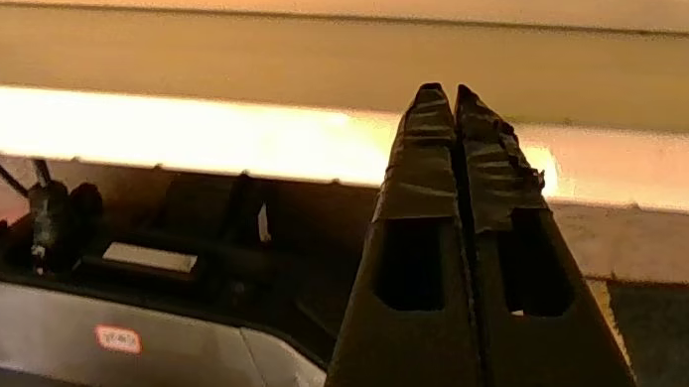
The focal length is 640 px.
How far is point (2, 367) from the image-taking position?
0.521 meters

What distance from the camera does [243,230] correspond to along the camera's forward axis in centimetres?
57.5

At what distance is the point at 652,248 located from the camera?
600mm

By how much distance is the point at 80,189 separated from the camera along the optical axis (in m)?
0.511

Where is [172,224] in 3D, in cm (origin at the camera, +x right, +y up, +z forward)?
(-14.4, -2.6, 55.6)

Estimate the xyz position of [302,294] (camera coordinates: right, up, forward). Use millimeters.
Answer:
(-29, -71, 465)

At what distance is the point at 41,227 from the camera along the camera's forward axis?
0.473 metres

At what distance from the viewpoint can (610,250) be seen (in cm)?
61.2

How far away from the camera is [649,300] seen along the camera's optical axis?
0.628 meters

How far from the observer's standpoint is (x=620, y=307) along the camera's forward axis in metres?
0.641

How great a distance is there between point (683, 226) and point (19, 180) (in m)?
0.682

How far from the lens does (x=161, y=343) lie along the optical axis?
46.1 centimetres

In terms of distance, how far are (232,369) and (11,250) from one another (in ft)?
0.610

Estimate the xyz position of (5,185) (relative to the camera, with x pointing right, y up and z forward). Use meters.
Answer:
(-0.380, 0.011, 0.749)
